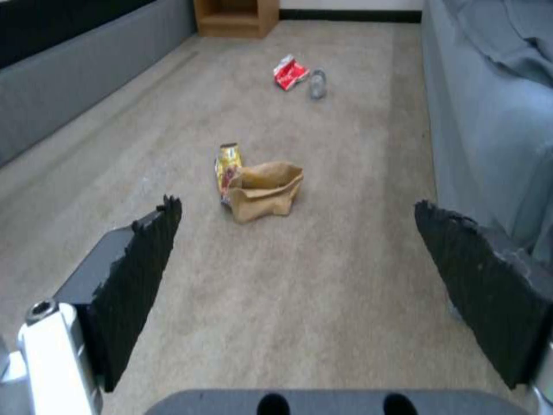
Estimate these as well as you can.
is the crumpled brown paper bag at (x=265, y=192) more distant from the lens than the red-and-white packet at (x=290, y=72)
nope

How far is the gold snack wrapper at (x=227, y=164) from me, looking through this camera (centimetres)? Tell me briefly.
The depth of the gold snack wrapper at (x=227, y=164) is 77.2 cm.

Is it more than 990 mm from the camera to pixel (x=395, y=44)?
yep

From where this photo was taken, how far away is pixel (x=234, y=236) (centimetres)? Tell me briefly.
From where the picture was taken, pixel (x=234, y=236) is about 62.9 cm away.

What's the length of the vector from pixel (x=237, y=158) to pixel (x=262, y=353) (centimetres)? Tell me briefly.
Going straight from pixel (x=237, y=158) to pixel (x=262, y=353) covers 44.2 cm.

